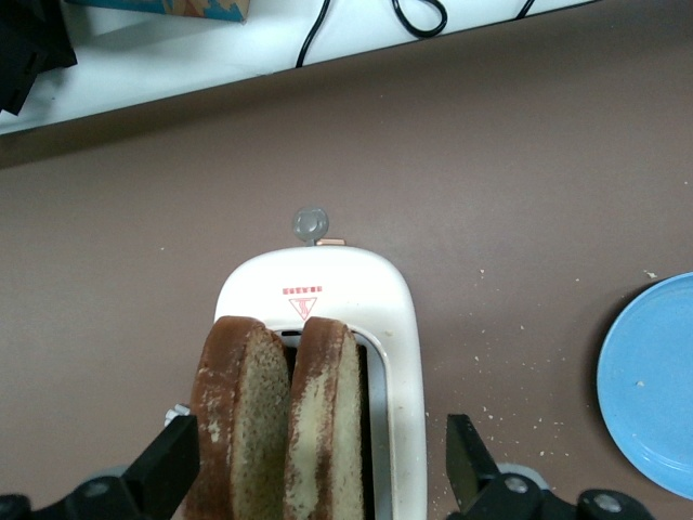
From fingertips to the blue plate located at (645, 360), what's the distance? Measured from the fingertips, the blue plate is 35.0 centimetres away.
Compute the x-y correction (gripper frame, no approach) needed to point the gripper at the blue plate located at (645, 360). Aligning the claw with the blue plate located at (645, 360) in gripper coordinates takes 27.8 centimetres right and 4.2 centimetres down.
